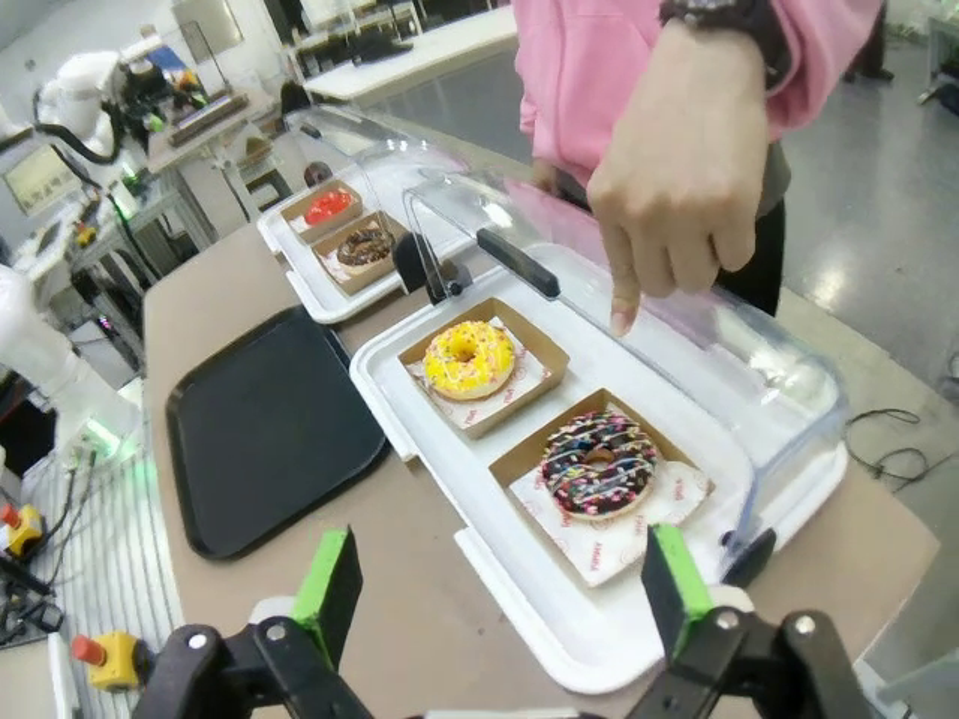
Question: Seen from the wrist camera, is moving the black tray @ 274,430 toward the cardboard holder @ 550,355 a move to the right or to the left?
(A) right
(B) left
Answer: (A)

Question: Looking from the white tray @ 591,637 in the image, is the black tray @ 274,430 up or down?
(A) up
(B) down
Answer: (A)

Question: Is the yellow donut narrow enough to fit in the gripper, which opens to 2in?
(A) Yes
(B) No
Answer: (B)

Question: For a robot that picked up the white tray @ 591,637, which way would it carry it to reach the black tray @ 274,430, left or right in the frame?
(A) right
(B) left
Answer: (B)

